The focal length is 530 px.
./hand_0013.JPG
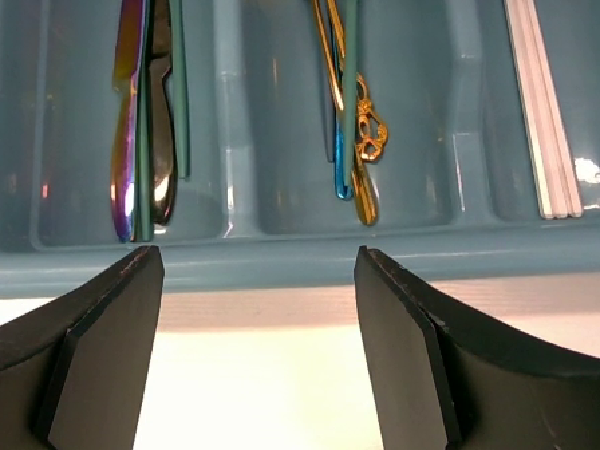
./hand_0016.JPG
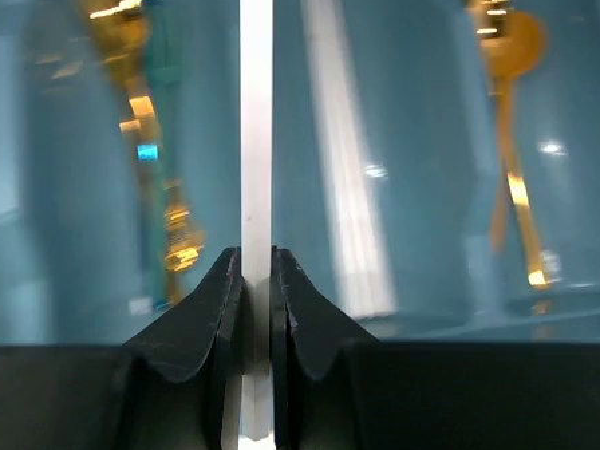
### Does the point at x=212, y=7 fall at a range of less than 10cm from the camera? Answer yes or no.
no

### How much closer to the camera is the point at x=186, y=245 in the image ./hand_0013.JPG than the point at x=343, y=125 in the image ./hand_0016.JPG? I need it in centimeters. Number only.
9.9

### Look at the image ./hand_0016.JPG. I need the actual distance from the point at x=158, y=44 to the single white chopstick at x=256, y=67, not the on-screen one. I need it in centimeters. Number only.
23.7

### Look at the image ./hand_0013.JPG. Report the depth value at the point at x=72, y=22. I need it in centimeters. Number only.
30.8

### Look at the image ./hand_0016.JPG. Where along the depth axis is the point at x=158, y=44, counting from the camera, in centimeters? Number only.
31.0

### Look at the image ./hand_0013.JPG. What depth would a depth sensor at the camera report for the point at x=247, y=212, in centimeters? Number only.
27.1

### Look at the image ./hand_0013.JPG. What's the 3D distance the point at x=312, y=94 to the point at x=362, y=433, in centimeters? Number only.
20.1

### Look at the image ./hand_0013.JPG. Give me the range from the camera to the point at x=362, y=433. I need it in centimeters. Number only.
30.9

